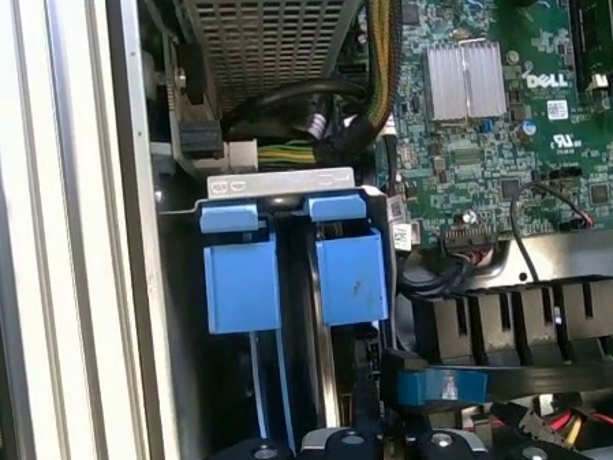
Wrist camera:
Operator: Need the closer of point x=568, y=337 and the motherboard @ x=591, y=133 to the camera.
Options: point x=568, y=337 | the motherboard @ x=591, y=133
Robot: point x=568, y=337
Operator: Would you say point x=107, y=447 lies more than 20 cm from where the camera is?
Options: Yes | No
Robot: Yes
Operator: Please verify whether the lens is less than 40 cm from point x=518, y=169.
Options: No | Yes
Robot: Yes
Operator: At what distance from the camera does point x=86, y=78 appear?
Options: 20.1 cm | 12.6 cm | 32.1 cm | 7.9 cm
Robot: 32.1 cm
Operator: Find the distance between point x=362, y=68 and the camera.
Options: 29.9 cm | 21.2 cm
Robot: 29.9 cm
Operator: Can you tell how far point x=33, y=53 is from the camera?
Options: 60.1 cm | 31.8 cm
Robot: 31.8 cm
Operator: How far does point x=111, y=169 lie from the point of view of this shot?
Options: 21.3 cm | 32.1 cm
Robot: 32.1 cm
